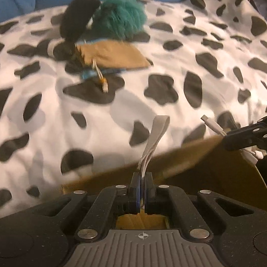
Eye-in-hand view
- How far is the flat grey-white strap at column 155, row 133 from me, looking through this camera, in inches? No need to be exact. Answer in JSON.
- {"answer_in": 7}
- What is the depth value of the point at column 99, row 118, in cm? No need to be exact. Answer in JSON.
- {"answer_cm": 28}
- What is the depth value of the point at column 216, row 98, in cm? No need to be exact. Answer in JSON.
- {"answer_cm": 34}
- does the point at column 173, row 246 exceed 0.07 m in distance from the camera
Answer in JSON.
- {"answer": false}
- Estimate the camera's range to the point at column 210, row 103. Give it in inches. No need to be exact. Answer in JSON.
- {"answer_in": 14}
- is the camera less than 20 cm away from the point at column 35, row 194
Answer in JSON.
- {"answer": false}
